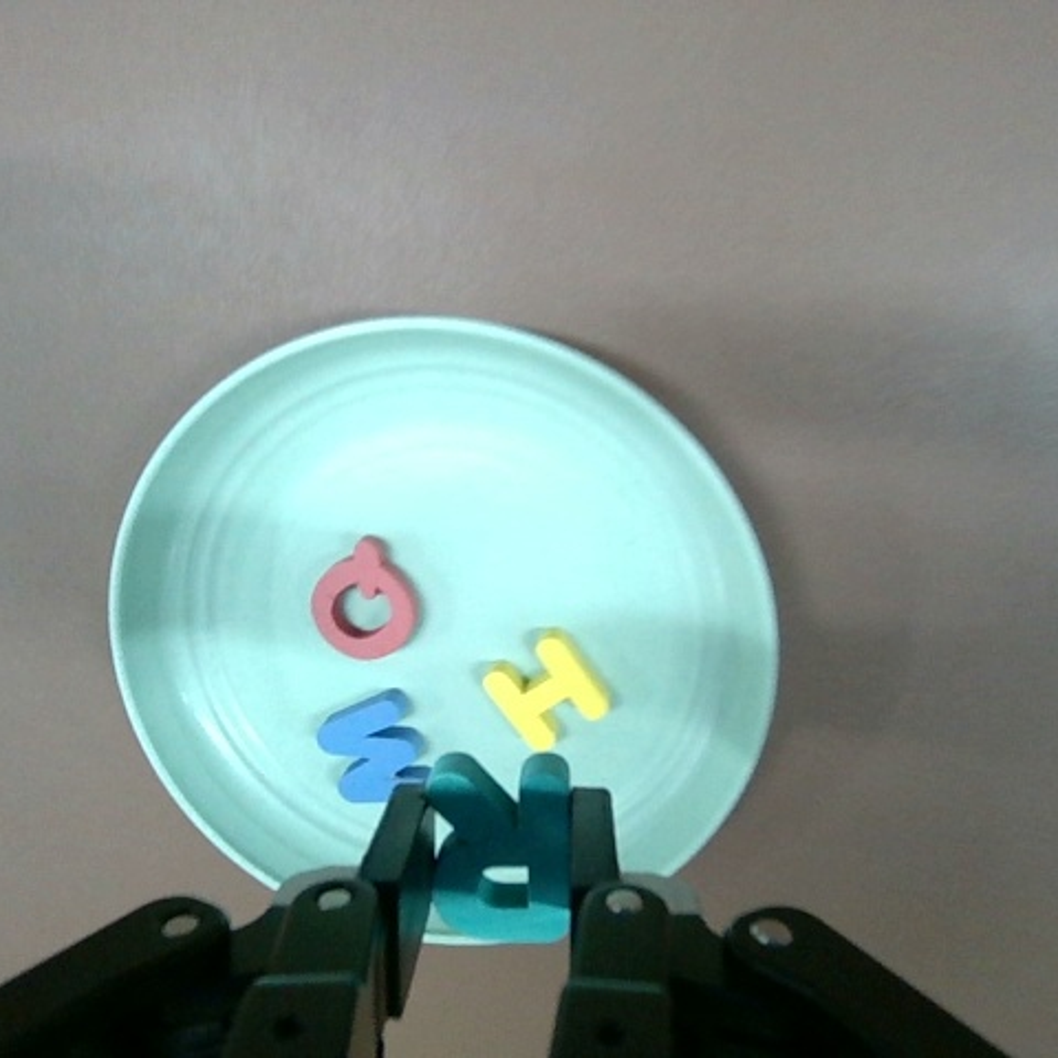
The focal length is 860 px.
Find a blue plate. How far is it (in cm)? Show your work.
Pixel: (534, 494)
Edges: (110, 609), (771, 587)
Apparent size = √((771 - 110)² + (609 - 587)²) = 661 px
Physical size ≈ 19.5 cm
Distance from the camera = focal length × physical size / apparent size = 860 × 19.5 / 661 = 25.4 cm
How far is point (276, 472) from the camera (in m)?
0.26
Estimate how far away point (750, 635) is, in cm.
24.8
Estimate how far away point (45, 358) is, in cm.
26.5
